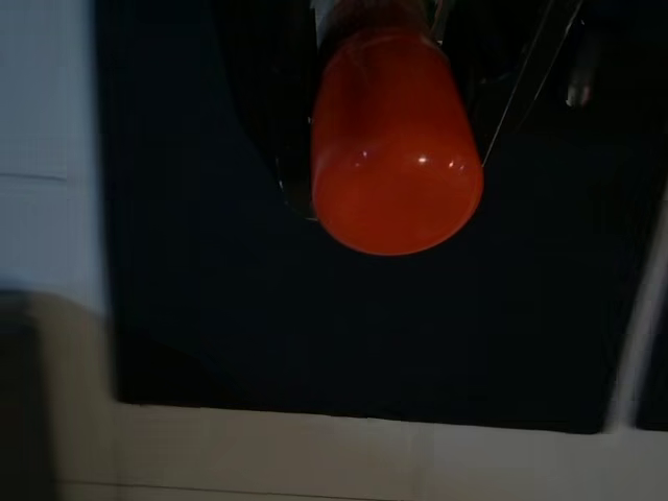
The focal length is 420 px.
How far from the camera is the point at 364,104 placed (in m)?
0.063

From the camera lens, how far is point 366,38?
0.070m

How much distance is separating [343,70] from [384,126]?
16mm

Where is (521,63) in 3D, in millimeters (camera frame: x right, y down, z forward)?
(30, -31, 65)

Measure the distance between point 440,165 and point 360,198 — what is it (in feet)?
0.042

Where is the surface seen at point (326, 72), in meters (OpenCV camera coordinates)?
(-0.001, -0.032, 0.071)

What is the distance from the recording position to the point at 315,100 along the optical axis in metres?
0.071

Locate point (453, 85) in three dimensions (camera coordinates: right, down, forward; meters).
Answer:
(0.020, -0.029, 0.069)

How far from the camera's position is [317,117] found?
0.069 m

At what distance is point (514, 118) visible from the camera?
0.072 meters

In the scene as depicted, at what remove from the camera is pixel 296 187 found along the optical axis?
0.253 ft

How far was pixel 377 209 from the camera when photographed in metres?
0.065

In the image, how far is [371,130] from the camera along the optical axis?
61mm

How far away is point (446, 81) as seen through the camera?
0.069 metres

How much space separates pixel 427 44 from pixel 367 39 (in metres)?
0.010
